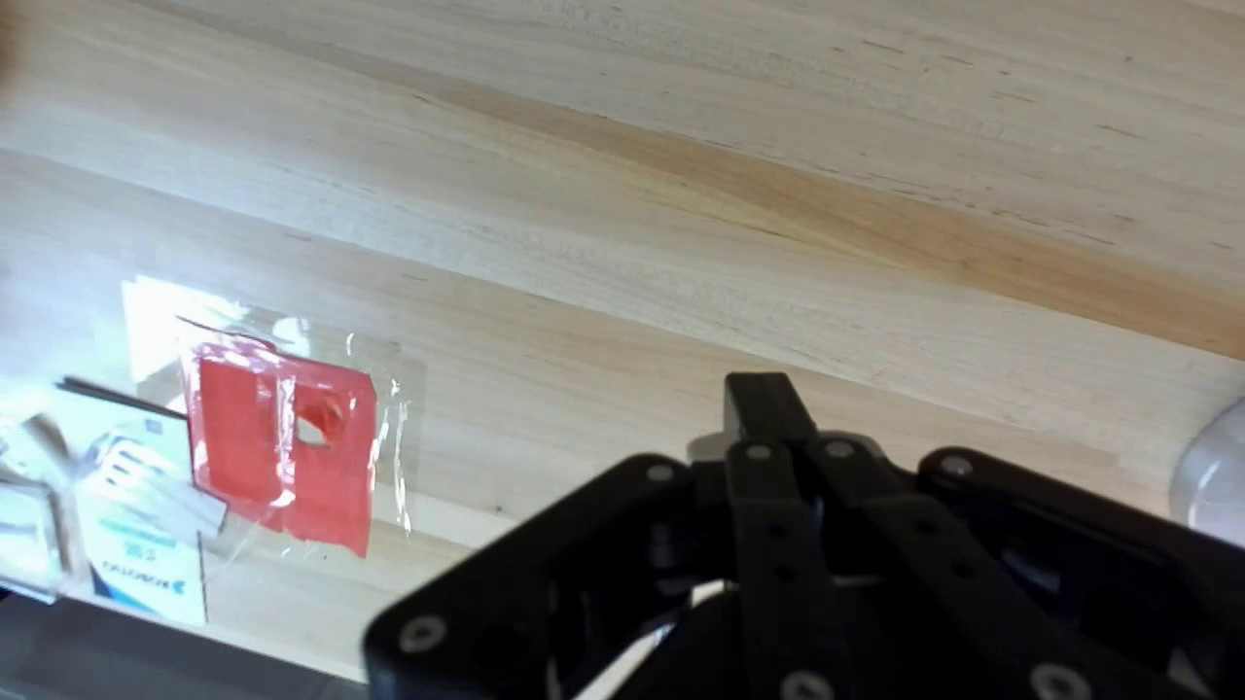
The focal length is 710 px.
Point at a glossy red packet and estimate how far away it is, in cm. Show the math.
Location: (278, 406)
Endpoints: (188, 411), (373, 469)
Apparent size = sqrt((373 - 188)^2 + (469 - 411)^2) = 194 px
True size: about 12.8 cm
Depth = focal length * true size / apparent size = 710 * 12.8 / 194 = 46.8 cm
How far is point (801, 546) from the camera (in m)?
0.094
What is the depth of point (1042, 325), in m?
0.344
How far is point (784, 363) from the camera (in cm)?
37.8
